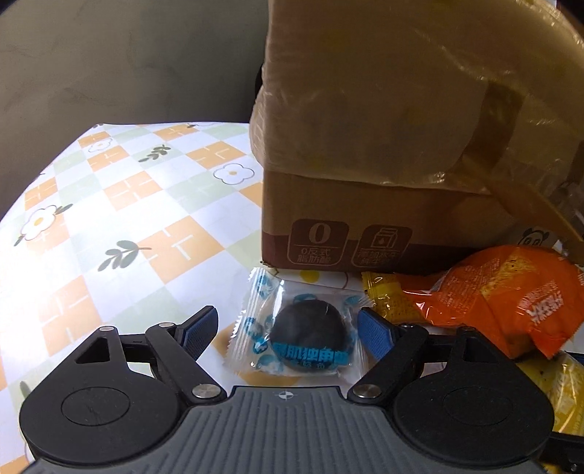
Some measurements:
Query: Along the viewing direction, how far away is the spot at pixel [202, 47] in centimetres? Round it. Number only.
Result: 89
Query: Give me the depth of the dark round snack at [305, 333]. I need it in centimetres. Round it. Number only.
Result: 14
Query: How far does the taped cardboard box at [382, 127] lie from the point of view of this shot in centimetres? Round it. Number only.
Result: 12
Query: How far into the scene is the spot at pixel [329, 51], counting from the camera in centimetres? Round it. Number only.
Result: 9
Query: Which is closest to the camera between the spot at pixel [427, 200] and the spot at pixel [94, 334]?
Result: spot at pixel [94, 334]
